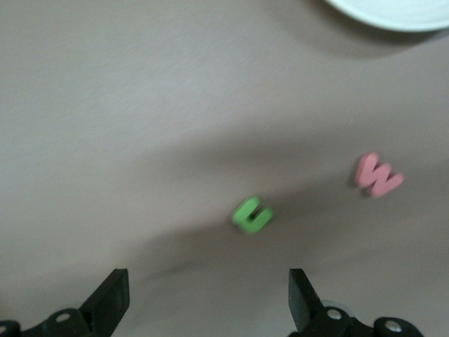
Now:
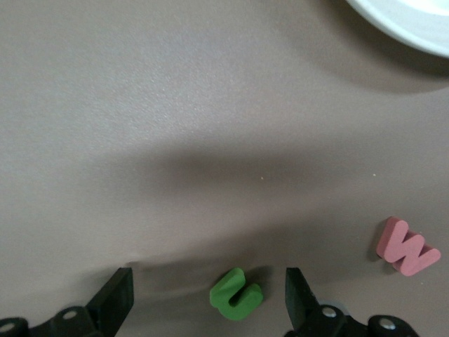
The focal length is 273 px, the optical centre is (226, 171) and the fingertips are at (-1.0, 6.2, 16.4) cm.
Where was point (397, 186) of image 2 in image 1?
[368, 129]
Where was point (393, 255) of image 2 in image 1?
[366, 182]
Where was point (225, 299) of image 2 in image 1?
[244, 216]
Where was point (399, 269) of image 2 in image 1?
[371, 193]
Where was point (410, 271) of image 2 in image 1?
[379, 193]
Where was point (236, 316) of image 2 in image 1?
[253, 228]
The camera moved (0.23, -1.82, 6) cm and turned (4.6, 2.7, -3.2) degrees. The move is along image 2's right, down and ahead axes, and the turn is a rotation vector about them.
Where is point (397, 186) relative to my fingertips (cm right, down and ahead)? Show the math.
Match in image 1: (368, 129)
Lens distortion: small
With the camera's turn undone = (368, 129) rotated by (-4.6, -2.7, 3.2) degrees = (352, 159)
Parallax in x = 352 - 397 = -45 px
Pixels from centre = 352 - 226 = 126 px
Depth = (focal length * move right - pixels from centre * move ahead) / parallax = (273 * 0.23 - 126 * 6) / (-45) = (62.79 - 756) / (-45) = -693.21 / (-45) = 15.4 cm
Right of the camera = (x - centre x) * depth / focal length = (397 - 226) * 15.4 / 273 = 9.6 cm
Down from the camera = (y - centre y) * depth / focal length = (186 - 171) * 15.4 / 273 = 0.8 cm
Offset = (right, down, depth) - fingertips = (9.6, 0.8, 15.4) - (-1.0, 6.2, 16.4) = (10.6, -5.4, -1.0) cm
Is that point where the fingertips would close? no
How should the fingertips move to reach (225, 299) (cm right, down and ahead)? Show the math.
Match in image 1: (244, 216)
Lens distortion: small
With the camera's turn undone = (244, 216) rotated by (-4.6, -2.7, 3.2) degrees = (228, 239)
Parallax in y = 239 - 299 = -60 px
Pixels from centre = 239 - 171 = 68 px
Depth = (focal length * move down - pixels from centre * move ahead) / parallax = (273 * (-1.82) - 68 * 6) / (-60) = (-496.86 - 408) / (-60) = -904.86 / (-60) = 15.1 cm
Right of the camera = (x - centre x) * depth / focal length = (225 - 226) * 15.1 / 273 = -0.1 cm
Down from the camera = (y - centre y) * depth / focal length = (299 - 171) * 15.1 / 273 = 7.1 cm
Offset = (right, down, depth) - fingertips = (-0.1, 7.1, 15.1) - (-1.0, 6.2, 16.4) = (0.9, 0.9, -1.3) cm
Is that point where the fingertips would close? yes
